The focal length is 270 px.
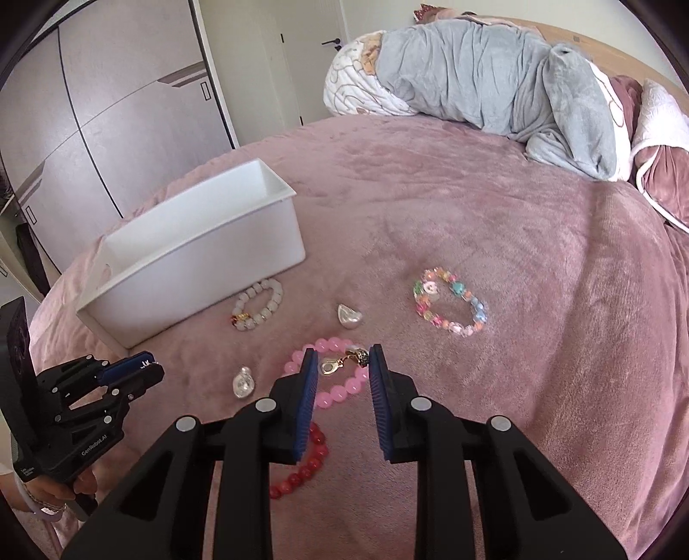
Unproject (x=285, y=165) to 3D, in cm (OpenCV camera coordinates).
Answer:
(-13.7, -28.2, 56.1)

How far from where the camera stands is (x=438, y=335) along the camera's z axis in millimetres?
206

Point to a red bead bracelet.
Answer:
[306, 459]

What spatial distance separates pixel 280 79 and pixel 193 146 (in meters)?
1.282

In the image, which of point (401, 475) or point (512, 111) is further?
point (512, 111)

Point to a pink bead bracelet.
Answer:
(340,390)

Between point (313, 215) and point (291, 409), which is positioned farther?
point (313, 215)

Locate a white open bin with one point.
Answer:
(194, 254)

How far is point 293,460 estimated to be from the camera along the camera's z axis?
6.2 cm

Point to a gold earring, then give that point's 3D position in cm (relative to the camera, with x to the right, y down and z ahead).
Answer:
(329, 368), at (-1.2, 6.7, 21.1)

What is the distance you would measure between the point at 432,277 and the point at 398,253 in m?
0.057

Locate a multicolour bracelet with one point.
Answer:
(450, 308)

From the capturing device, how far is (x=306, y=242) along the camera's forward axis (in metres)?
0.349

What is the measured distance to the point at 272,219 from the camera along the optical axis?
0.873ft

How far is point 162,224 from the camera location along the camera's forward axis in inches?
13.22

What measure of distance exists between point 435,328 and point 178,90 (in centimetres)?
192.3

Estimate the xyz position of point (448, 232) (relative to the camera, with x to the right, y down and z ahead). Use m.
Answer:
(0.131, -0.067, 0.308)

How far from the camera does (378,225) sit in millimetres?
348

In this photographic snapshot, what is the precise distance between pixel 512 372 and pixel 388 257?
0.182 metres

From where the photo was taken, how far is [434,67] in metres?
0.583

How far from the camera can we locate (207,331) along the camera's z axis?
265 millimetres

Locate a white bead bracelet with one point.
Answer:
(259, 305)

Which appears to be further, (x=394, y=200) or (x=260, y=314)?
(x=394, y=200)
